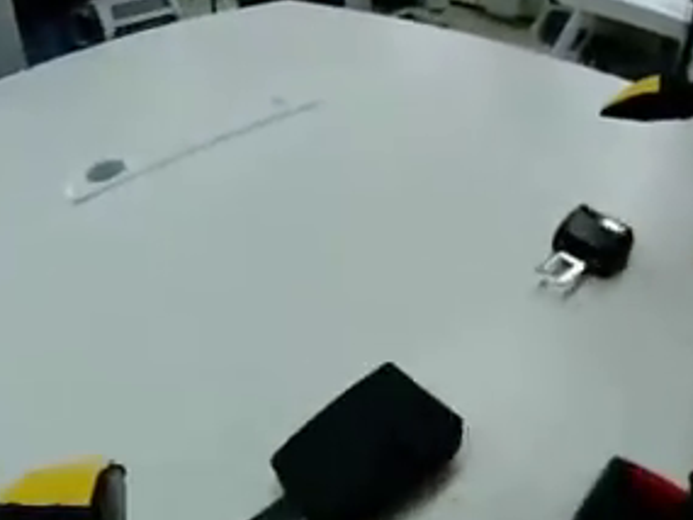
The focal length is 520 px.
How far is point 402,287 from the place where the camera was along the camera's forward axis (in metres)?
0.315

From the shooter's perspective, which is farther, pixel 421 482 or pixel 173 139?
pixel 173 139

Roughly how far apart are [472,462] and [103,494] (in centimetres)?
18.0

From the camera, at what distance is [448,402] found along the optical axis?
0.823 ft

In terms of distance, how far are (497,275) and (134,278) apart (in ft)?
0.778

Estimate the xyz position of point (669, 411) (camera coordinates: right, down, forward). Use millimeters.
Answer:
(174, 88, 234)

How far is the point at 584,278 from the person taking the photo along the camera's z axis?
0.321 m

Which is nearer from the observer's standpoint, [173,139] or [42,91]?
[173,139]

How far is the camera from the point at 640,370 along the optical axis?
25.8 centimetres

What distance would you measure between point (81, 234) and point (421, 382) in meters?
0.270

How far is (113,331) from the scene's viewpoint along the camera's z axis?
0.283 metres

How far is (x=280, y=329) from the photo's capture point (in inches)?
11.40

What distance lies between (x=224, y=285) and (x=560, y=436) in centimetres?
21.3

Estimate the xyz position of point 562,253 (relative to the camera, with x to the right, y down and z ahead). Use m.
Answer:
(0.148, -0.003, 0.332)

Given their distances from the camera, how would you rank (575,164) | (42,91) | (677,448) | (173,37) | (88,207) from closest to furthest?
(677,448) → (88,207) → (575,164) → (42,91) → (173,37)

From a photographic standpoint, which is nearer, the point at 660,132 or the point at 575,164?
the point at 575,164

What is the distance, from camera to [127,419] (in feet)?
0.785

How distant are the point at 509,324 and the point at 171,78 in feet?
1.716

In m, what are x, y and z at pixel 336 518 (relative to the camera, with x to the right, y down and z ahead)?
(-0.006, 0.105, 0.190)

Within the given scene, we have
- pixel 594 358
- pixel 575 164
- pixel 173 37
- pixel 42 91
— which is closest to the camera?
pixel 594 358

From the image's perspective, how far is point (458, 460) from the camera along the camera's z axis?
225mm

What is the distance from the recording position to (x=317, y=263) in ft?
1.090

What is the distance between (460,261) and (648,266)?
0.142 metres
